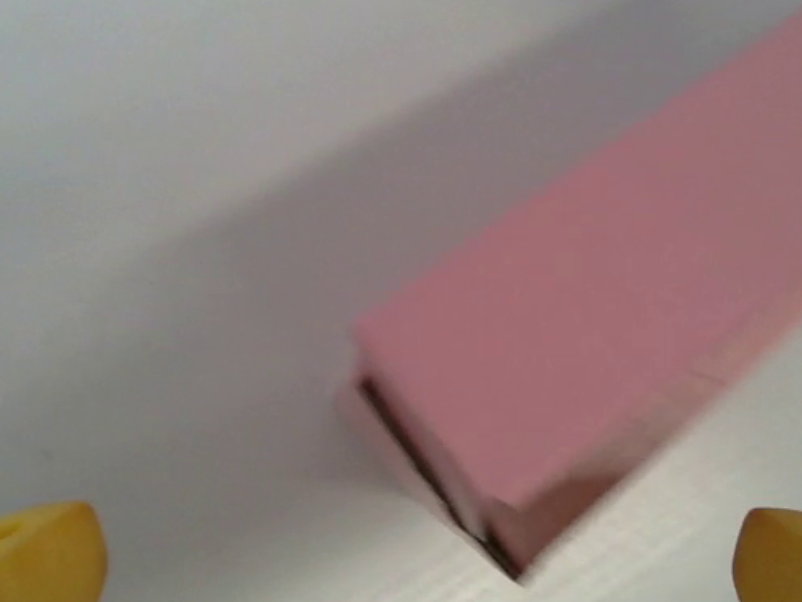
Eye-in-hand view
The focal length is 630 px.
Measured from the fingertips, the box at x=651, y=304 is 53 millimeters away.
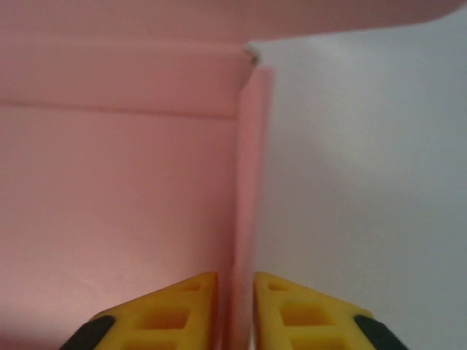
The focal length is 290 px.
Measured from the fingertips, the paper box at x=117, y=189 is 58 millimeters away.
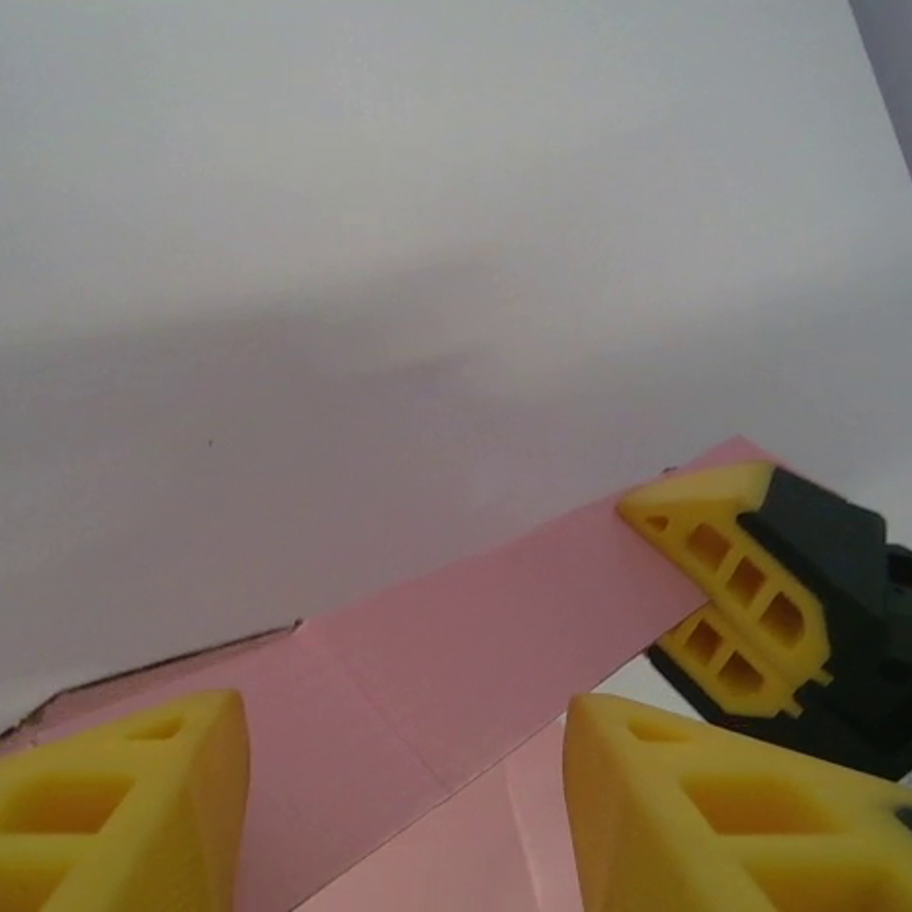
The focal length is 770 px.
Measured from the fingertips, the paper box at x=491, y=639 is 67 millimeters away.
